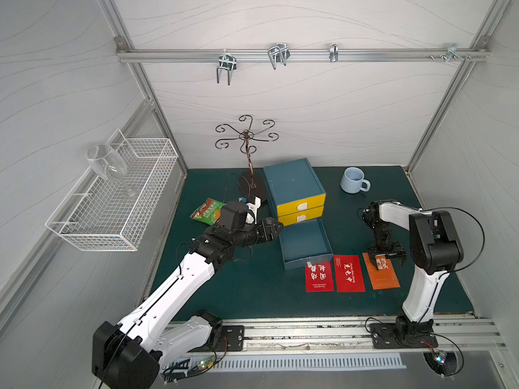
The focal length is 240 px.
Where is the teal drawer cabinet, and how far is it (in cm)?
(296, 194), 85.1 cm
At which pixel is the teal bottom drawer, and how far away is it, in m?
(302, 244), 0.958 m
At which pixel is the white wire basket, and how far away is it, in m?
(118, 212), 0.682 m
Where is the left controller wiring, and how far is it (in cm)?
(173, 370), 69.8 cm
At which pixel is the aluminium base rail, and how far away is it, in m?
(264, 337), 0.762 m
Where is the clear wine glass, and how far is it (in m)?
(113, 166), 0.629 m
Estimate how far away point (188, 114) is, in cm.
100.9
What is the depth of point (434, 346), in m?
0.738
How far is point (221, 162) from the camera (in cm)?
122.1
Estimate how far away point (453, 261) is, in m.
0.540
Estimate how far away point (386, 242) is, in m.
0.809
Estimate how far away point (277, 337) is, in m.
0.762
